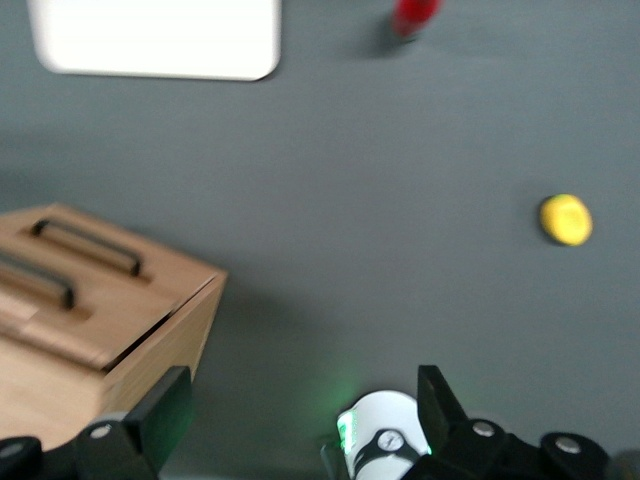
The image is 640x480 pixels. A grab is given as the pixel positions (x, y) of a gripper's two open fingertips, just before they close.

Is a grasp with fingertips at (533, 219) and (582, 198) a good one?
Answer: Yes

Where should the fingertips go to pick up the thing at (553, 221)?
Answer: [[535, 226], [586, 208]]

